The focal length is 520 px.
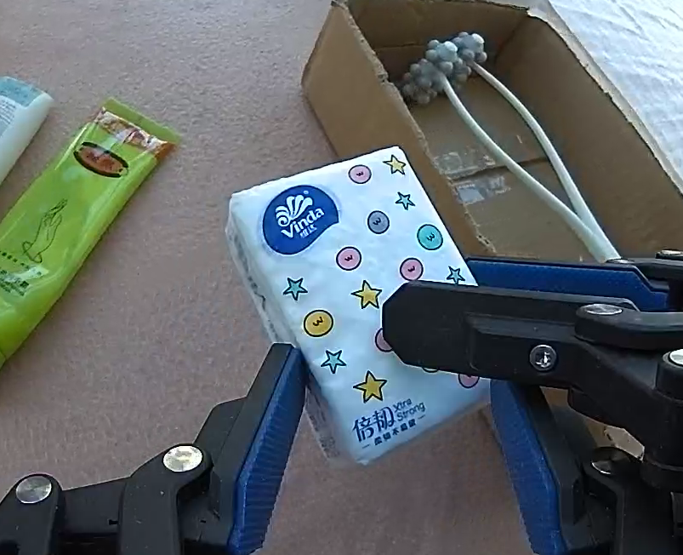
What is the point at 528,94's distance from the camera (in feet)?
1.10

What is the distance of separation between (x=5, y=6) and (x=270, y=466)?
316 mm

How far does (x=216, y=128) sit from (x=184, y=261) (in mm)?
78

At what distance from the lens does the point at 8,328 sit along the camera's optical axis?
160 millimetres

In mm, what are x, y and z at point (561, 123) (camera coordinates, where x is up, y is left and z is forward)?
(104, -149, 322)

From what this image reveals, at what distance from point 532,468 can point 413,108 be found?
0.26 metres

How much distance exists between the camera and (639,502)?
0.210ft

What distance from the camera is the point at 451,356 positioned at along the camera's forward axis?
106 millimetres

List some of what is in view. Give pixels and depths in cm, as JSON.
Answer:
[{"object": "green tube", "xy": [48, 244], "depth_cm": 18.6}, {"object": "tissue pack", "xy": [346, 270], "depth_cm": 12.8}]

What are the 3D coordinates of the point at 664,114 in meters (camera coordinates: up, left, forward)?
(0.171, -0.348, 0.468)

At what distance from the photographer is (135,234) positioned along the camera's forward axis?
21.6 centimetres

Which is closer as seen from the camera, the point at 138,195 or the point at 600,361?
the point at 600,361

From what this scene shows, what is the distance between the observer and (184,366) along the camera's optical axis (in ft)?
0.65

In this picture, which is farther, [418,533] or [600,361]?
[418,533]

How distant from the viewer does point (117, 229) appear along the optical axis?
214mm

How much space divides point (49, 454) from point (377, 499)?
0.418 ft

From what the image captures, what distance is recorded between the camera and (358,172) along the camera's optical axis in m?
0.14

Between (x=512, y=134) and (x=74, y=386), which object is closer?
(x=74, y=386)
